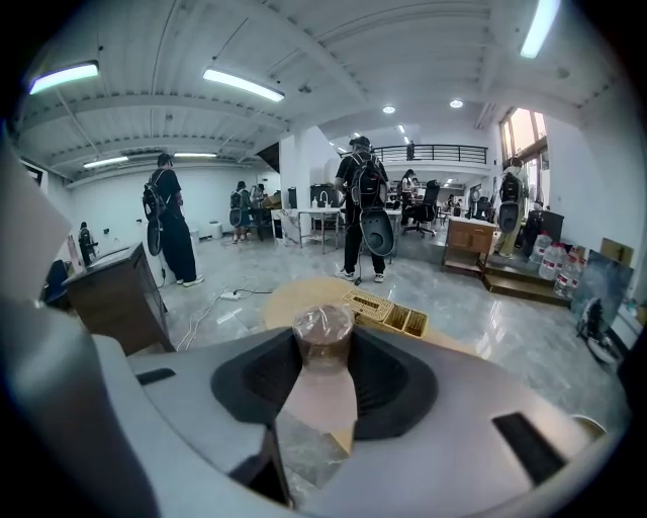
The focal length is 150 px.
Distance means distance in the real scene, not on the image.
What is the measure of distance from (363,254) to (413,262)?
0.912m

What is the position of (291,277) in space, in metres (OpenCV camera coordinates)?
(-0.460, 0.323, 2.008)

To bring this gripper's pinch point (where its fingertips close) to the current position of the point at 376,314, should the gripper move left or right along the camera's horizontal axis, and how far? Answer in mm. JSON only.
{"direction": "right", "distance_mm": 180}

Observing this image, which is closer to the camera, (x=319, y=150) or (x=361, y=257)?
(x=361, y=257)

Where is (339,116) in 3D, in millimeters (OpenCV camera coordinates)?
(259, -2698, 2423)

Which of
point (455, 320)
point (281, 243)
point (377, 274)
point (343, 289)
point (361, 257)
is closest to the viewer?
point (343, 289)

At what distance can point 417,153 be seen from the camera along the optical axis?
6.380 metres

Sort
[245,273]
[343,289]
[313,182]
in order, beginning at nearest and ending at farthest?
[343,289]
[245,273]
[313,182]

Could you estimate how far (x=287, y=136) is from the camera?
3310 mm

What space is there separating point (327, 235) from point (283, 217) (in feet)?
3.478

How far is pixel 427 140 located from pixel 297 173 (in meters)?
6.985

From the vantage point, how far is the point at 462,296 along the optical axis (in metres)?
1.378

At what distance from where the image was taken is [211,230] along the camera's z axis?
4.679 metres

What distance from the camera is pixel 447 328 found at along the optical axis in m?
1.024

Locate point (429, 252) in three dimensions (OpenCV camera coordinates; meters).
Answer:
(1.771, -0.021, 2.344)

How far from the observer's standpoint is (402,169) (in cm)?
692.4

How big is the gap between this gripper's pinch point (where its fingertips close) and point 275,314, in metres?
0.629

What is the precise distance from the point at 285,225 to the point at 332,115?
8.288ft

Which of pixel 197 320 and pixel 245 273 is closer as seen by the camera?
pixel 197 320

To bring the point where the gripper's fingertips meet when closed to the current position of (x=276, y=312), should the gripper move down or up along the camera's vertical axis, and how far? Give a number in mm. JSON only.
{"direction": "down", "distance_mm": 218}

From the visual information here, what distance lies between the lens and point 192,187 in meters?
3.992

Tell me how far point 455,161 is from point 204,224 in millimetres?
11246

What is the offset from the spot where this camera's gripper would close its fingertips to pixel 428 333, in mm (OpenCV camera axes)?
(408, 261, 391)

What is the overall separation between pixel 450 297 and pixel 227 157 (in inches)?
275.67

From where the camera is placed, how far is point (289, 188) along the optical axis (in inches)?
149.73

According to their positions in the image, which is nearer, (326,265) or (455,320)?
(455,320)

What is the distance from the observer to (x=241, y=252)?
3.119 metres
